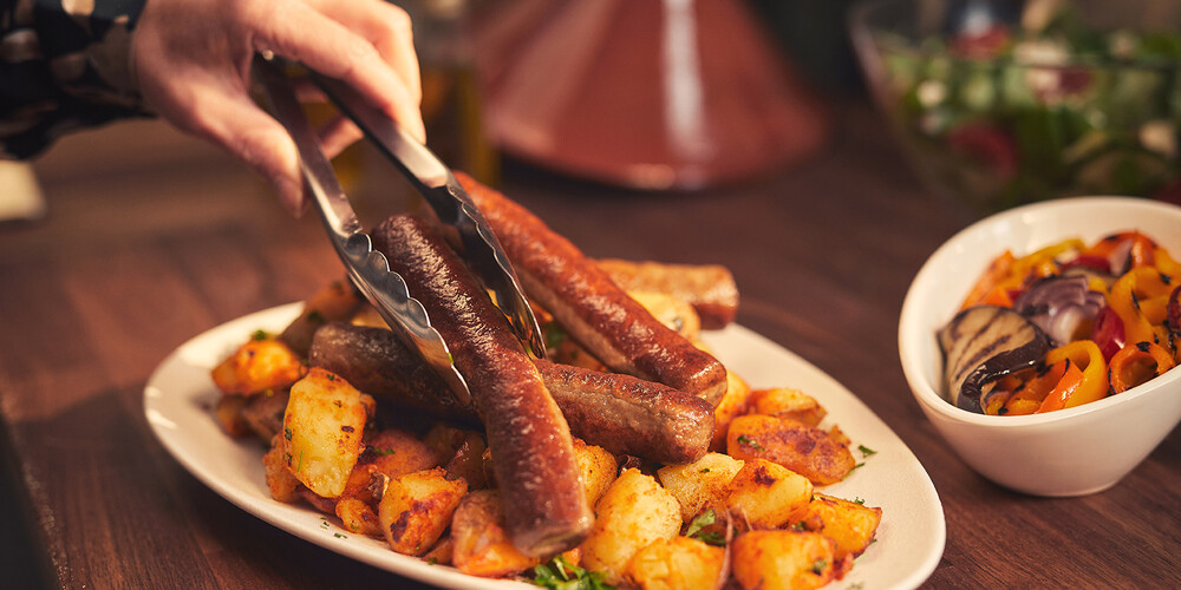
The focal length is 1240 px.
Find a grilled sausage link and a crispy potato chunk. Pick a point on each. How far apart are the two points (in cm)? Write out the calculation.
Grilled sausage link: pixel (572, 391), depth ≈ 40.5 cm
Crispy potato chunk: pixel (790, 447), depth ≈ 42.2 cm
Offset in the image plane ≈ 7.7 cm
Depth offset = 42.2 - 40.5 = 1.7 cm
Total distance = √(offset in the image plane² + depth offset²) = √(7.7² + 1.7²) = 7.9 cm
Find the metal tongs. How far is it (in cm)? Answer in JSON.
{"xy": [360, 242], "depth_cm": 42.3}
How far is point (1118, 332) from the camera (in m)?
0.43
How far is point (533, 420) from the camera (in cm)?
37.8
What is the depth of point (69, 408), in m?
0.53
